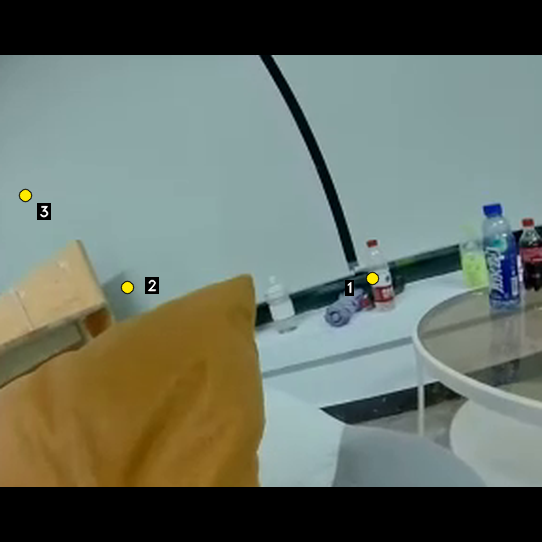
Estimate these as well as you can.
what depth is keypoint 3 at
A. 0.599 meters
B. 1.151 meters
B.
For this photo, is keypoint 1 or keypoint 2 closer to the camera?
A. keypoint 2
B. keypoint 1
B.
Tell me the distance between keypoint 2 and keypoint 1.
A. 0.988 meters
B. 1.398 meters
A.
